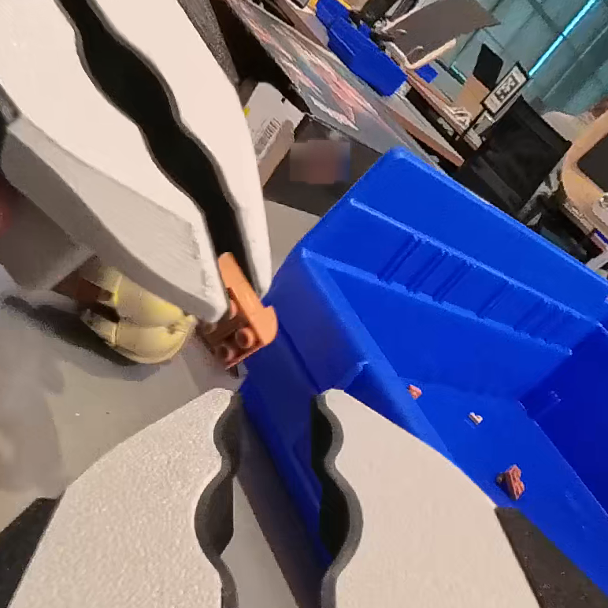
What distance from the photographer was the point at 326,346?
0.247m

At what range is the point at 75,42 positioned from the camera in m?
0.154

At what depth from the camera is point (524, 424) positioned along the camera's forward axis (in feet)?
1.459

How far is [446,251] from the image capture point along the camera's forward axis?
1.031 ft

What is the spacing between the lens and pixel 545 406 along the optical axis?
46.2cm

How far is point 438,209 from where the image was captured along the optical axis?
11.62 inches

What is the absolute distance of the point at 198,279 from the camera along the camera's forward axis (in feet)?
0.477

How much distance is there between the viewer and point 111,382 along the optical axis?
0.256 meters
